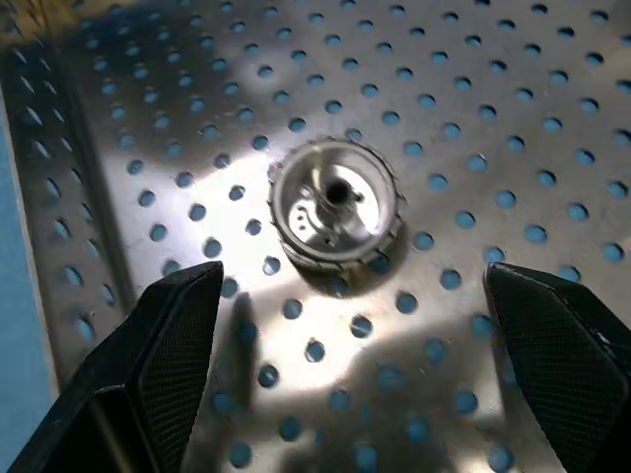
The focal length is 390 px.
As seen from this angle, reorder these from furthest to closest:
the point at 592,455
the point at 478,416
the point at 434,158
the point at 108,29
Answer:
the point at 108,29 > the point at 434,158 > the point at 478,416 > the point at 592,455

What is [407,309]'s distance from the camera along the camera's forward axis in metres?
0.109

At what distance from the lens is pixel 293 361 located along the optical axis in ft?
0.351

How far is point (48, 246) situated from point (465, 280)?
0.434ft

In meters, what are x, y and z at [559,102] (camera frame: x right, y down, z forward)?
(0.083, -0.045, 0.128)

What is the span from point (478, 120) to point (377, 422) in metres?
0.099

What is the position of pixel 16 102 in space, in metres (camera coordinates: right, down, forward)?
(-0.118, -0.054, 0.153)

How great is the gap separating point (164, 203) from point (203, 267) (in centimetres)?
4.7

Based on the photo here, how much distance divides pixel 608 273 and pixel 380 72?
97mm

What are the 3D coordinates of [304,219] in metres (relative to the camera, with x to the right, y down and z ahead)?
(-0.002, -0.005, 0.107)

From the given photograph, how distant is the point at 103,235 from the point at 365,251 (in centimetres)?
8.6

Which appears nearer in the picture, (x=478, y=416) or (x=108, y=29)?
(x=478, y=416)

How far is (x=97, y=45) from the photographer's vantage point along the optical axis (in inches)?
6.35

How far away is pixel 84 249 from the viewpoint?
125 millimetres

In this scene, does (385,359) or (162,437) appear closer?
(162,437)

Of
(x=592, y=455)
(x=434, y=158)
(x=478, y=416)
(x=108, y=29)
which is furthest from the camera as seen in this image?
(x=108, y=29)

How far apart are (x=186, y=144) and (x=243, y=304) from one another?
6.2 centimetres

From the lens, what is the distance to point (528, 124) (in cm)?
12.6

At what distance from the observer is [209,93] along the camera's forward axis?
5.68 inches

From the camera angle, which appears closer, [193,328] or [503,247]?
[193,328]

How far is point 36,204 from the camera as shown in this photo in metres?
0.134

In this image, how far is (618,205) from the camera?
0.374 ft

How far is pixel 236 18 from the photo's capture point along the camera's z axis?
0.516 ft
